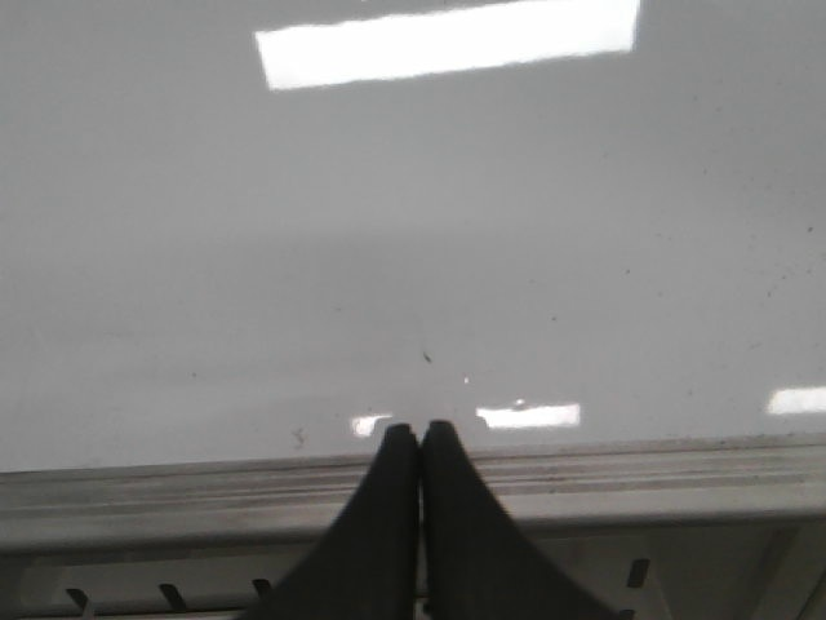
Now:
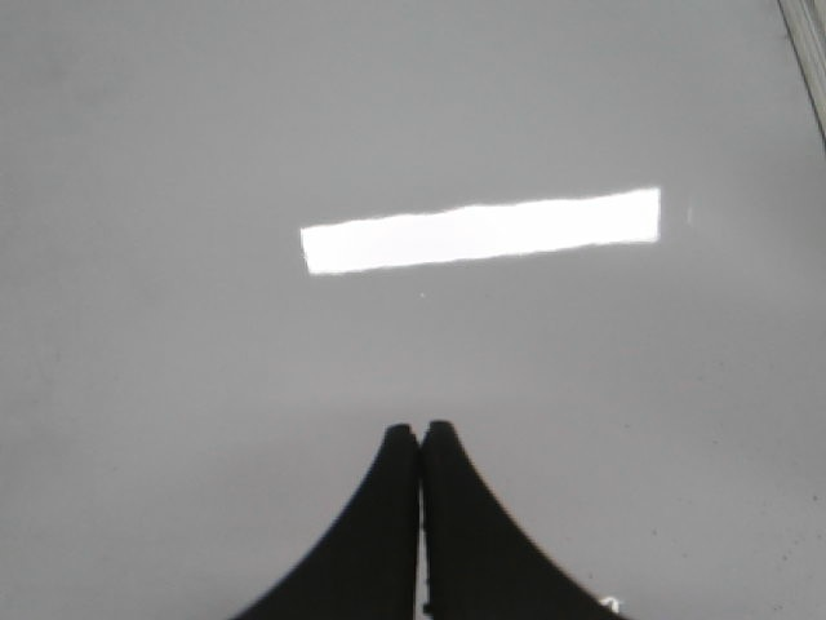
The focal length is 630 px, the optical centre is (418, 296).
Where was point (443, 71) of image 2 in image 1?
out of view
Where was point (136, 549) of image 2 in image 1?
[39, 303]
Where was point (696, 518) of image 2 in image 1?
[679, 254]
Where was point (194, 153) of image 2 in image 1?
out of view
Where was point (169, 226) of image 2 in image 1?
out of view
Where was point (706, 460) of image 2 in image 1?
[697, 191]
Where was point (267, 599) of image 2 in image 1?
on the gripper
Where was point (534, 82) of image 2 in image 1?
out of view
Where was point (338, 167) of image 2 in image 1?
out of view
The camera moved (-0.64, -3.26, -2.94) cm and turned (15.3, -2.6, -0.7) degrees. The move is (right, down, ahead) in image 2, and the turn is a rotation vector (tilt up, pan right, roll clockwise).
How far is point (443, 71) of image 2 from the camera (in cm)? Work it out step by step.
Match in image 1: out of view, so can't triangulate
Estimated depth ≈ 26.1 cm
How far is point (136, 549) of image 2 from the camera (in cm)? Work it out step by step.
Match in image 1: (39, 303)
Lens distortion: small
Without the rotation = (39, 303) rotated by (-15.3, 2.6, 0.7) degrees = (62, 469)
Shift in y = 469 − 549 = -80 px
Pixels from centre = 469 − 296 = 173 px
Depth = (focal length × move down − pixels from centre × move ahead) ÷ shift = (630 × (-3.26) − 173 × (-2.94)) ÷ (-80) = (-2053.8 − (-508.62)) ÷ (-80) = -1545.18 ÷ (-80) = 19.3 cm
